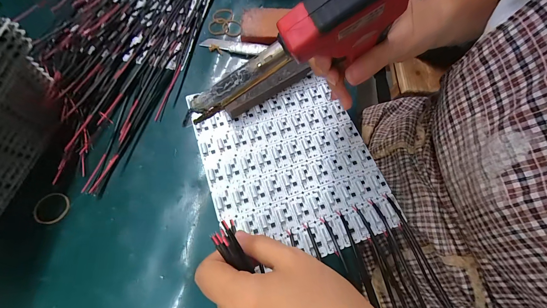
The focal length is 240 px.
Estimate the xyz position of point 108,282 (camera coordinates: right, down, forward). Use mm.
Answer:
(-162, 125, 238)

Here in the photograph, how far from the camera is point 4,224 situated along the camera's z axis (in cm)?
25.6

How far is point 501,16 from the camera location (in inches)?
8.57

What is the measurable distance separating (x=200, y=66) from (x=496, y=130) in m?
0.346

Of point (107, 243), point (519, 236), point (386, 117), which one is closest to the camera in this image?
point (519, 236)

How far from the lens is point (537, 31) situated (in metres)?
0.187

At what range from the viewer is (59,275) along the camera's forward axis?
0.237 metres

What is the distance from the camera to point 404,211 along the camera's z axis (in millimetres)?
302

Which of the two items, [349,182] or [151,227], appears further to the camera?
[349,182]

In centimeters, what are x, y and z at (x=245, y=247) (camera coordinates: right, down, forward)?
(-2.2, 7.5, 19.5)

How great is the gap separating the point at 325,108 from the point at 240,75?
177mm

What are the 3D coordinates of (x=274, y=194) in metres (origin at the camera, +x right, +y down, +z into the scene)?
(0.001, 0.046, 0.279)

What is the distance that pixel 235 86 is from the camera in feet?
0.607

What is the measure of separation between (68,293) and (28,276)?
4.5cm

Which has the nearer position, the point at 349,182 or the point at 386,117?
the point at 349,182

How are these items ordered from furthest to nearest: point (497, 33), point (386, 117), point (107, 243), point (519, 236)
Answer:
point (386, 117) > point (107, 243) > point (497, 33) > point (519, 236)

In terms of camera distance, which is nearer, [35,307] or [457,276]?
[35,307]

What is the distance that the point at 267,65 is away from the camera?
17.8 cm

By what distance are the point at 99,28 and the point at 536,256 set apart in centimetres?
52.0

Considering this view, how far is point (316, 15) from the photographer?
0.154 meters

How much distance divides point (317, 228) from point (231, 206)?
0.099 meters

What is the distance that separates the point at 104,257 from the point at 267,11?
391mm

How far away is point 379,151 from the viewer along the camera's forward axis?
0.368 m
